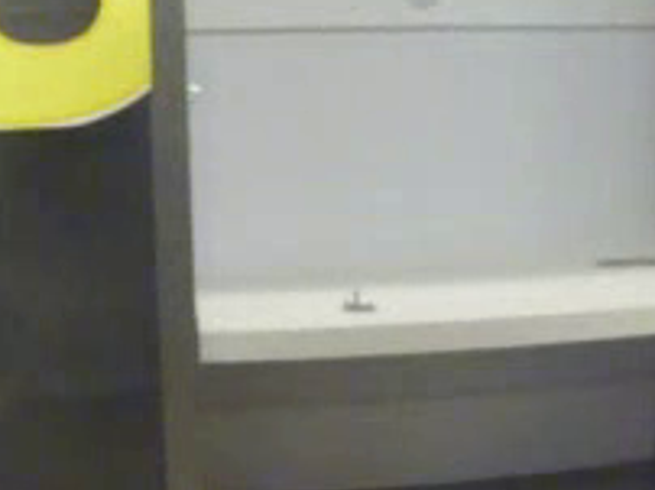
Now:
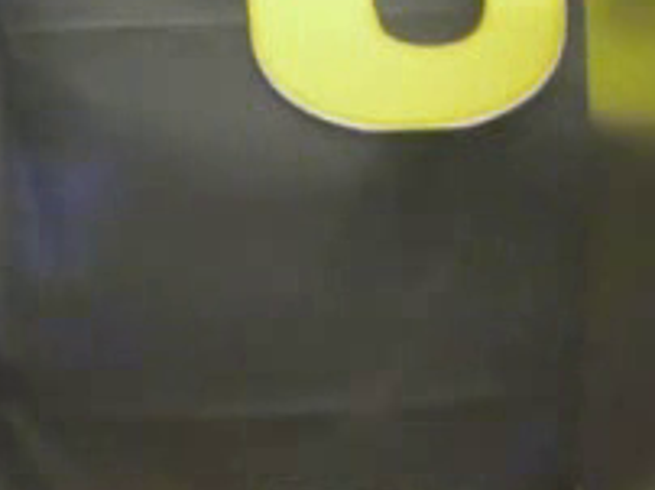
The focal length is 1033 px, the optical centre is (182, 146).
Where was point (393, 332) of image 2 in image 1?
[8, 331]
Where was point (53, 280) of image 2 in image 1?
out of view
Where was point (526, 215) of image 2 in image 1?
[137, 214]
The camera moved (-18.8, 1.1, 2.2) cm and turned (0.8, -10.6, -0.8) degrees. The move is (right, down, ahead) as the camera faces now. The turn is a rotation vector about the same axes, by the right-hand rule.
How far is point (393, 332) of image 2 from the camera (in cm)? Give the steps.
Match in image 1: (8, 331)
Lens distortion: too large to triangulate
Estimated depth ≈ 94.5 cm
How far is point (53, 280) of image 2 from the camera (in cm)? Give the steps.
Match in image 1: out of view, so can't triangulate
Estimated depth ≈ 99.5 cm
